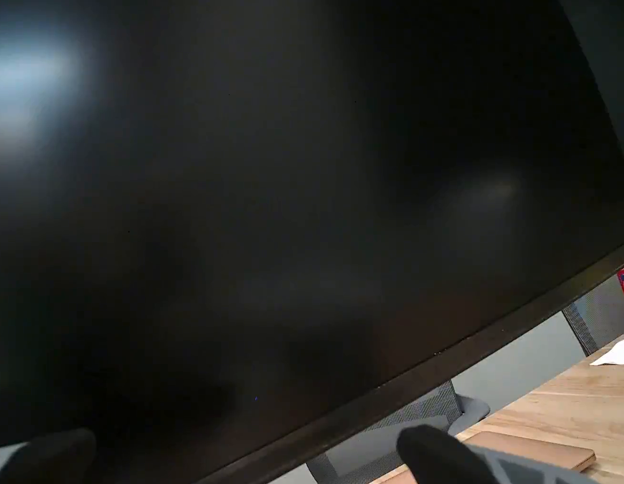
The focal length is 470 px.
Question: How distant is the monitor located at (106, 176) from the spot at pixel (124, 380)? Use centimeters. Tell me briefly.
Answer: Close to 7.4 centimeters.

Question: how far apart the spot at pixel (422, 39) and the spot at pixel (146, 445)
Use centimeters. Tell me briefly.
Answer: Close to 23.5 centimeters.

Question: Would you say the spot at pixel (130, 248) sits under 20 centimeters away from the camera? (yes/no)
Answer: Yes.

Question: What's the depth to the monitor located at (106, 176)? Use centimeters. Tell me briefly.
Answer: About 16.2 centimeters.

